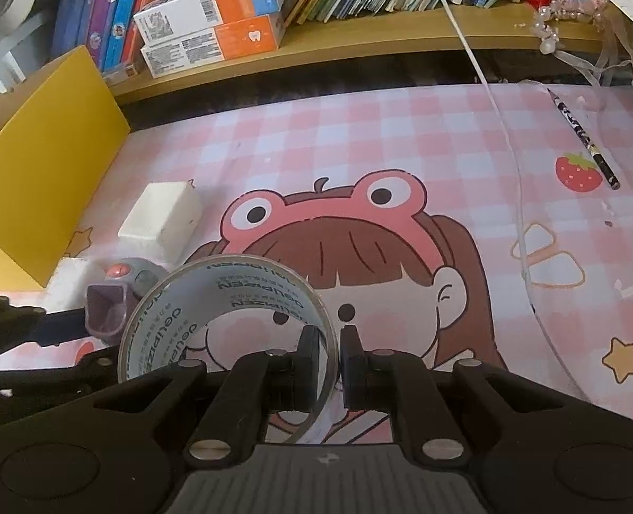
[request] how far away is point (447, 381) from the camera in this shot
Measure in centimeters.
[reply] 8 cm, roughly.
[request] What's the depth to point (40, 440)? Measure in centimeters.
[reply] 5 cm.
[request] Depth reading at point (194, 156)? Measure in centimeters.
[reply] It's about 33 cm away.
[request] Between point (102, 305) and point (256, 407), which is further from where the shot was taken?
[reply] The farther one is point (102, 305).
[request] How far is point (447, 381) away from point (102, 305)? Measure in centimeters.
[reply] It's about 20 cm.
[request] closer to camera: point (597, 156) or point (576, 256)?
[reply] Pretty sure it's point (576, 256).
